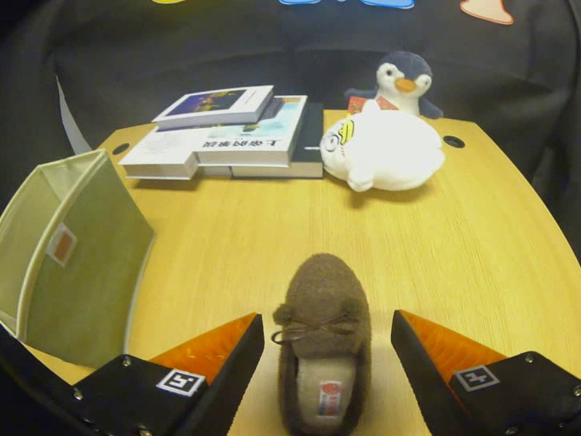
> Tell me the distance from the viewpoint to pixel x=423, y=138. (in m) No need to be exact.
0.33
> What distance separates the wooden bench at x=464, y=254 from the camera, in m? No need to be exact.
0.30
> Does pixel x=440, y=207 or pixel x=363, y=336 sit farther from the camera?
pixel x=440, y=207
> Could you check which is nearer to the camera, pixel x=305, y=113 or pixel x=294, y=346?
pixel x=294, y=346
> What is the range offset of pixel x=464, y=115 behind pixel x=430, y=366, in m? No need to be exact.
0.49
> Distance, the wooden bench at x=464, y=254 to pixel x=440, y=207, in m? No need to be exact.
0.10
> Taking depth into account, what's the distance between pixel x=464, y=115 and pixel x=294, y=346, in m? No need to be exact.
0.77
> Kindly provide the distance between pixel x=423, y=138 and pixel x=305, y=113. (in m) No need to be exact.
0.29
